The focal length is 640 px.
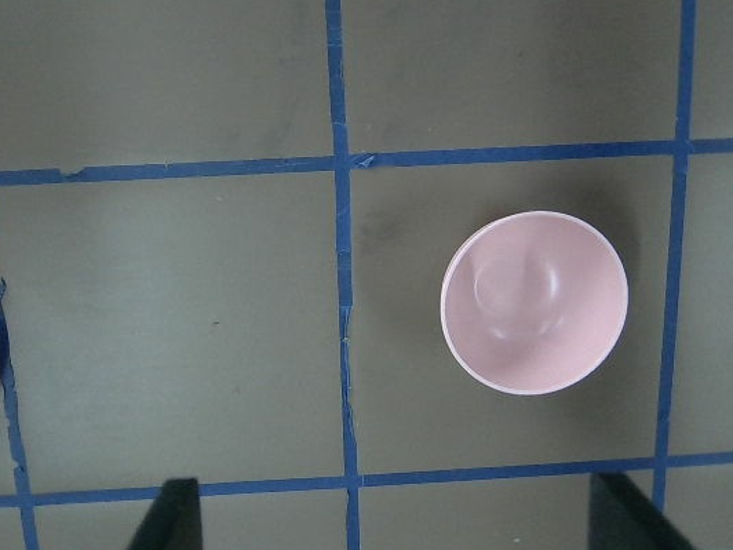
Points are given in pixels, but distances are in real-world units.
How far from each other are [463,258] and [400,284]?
0.158ft

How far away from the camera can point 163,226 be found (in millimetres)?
432

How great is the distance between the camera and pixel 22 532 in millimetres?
473

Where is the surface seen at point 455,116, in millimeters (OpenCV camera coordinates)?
(60, -107, 432)

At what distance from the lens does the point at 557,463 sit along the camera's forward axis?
0.494m

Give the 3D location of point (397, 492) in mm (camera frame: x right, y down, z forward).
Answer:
(23, 165, 489)

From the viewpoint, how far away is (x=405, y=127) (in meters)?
0.430

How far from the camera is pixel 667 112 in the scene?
44.2 centimetres

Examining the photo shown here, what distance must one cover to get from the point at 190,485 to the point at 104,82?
0.344 m

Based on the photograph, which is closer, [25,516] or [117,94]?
[117,94]

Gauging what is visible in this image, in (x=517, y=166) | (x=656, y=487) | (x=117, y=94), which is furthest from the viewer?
(x=656, y=487)

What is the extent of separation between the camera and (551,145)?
0.441 m

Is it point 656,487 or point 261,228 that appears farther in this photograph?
point 656,487

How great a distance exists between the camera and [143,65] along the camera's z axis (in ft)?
1.340

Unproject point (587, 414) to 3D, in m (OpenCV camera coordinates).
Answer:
(0.165, 0.104, 0.488)

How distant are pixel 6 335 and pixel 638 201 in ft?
1.484

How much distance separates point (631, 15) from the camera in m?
0.426

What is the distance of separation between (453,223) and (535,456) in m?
0.190

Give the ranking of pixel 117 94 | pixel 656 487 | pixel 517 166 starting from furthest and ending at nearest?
pixel 656 487 → pixel 517 166 → pixel 117 94

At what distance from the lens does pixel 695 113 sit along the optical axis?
0.443m

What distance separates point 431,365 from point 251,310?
5.38 inches

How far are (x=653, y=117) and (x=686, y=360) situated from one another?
180mm

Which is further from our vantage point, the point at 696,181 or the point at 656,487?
the point at 656,487
